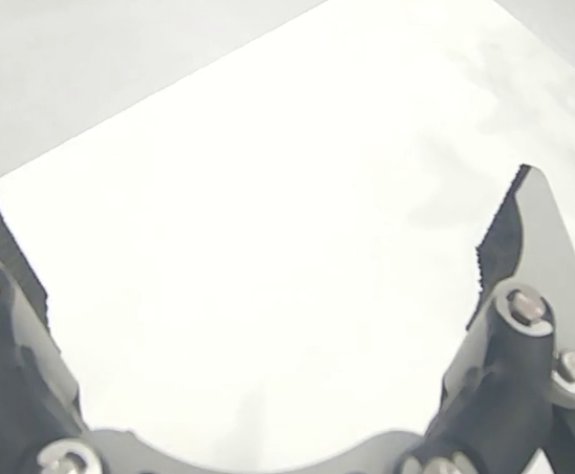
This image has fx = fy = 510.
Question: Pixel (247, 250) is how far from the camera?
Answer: about 34.8 centimeters

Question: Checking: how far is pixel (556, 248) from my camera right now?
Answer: about 10.3 centimeters

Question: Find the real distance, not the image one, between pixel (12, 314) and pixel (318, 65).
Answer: about 43.1 centimeters

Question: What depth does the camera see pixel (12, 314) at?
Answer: about 7.5 centimeters

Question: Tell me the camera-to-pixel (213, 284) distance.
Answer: about 32.7 centimeters

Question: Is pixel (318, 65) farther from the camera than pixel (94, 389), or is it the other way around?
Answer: pixel (318, 65)

